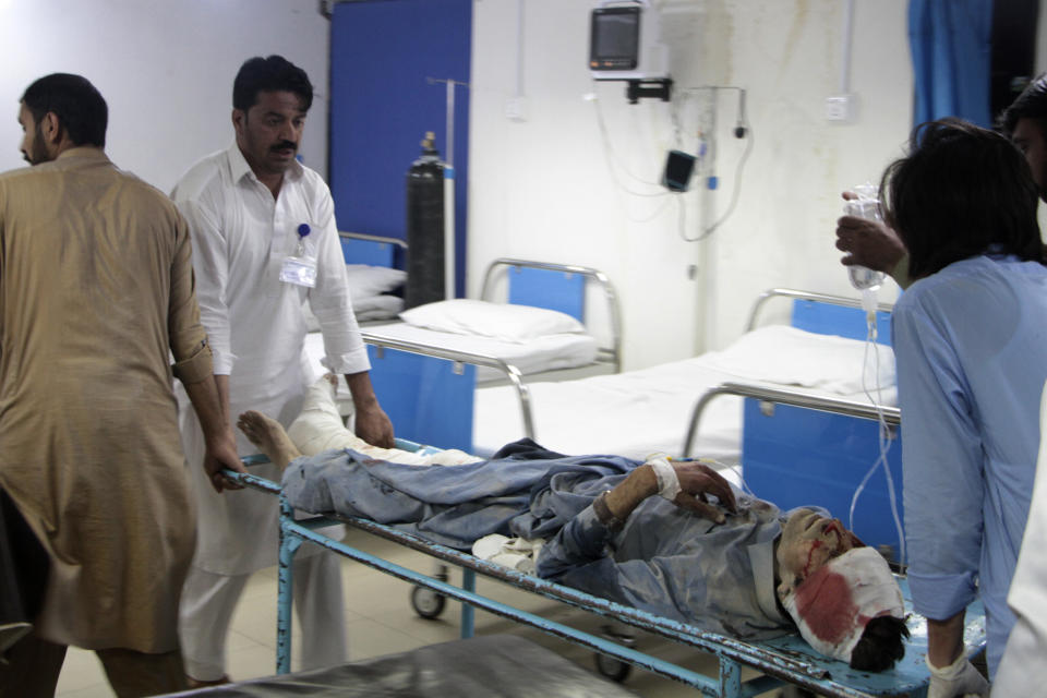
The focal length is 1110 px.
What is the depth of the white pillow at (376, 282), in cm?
636.7
